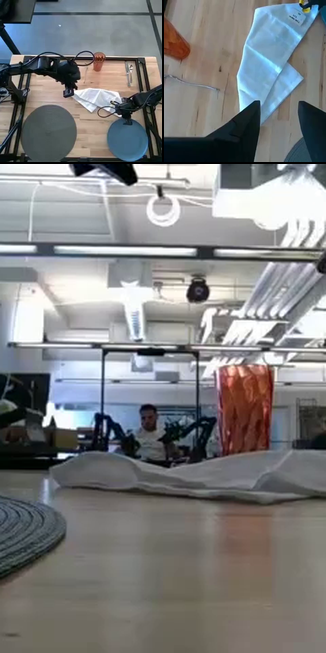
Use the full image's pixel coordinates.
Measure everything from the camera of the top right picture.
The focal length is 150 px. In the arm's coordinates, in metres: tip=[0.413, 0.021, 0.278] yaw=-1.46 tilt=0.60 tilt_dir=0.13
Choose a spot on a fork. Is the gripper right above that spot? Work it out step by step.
Fork: at (183, 82)
Going straight down, the gripper lands at: (270, 116)
Gap right in the picture ≈ -0.243 m
Gap up in the picture ≈ 0.091 m
Picture right, in the arm's axes = (cos(yaw), sin(yaw)) = (cos(-1.46), sin(-1.46)) = (0.111, -0.994)
Picture up, in the arm's axes = (-sin(yaw), cos(yaw)) = (0.994, 0.111)
Move = gap right * picture right + gap up * picture up = -0.243 * (0.111, -0.994) + 0.091 * (0.994, 0.111) = (0.063, 0.252) m
Goal = tip + move = (0.413, 0.021) + (0.063, 0.252) = (0.476, 0.273) m
Distance to move = sqrt(0.063^2 + 0.252^2) = 0.260 m
Lined up (within 0.02 m)? 0.260 >= 0.02, so no
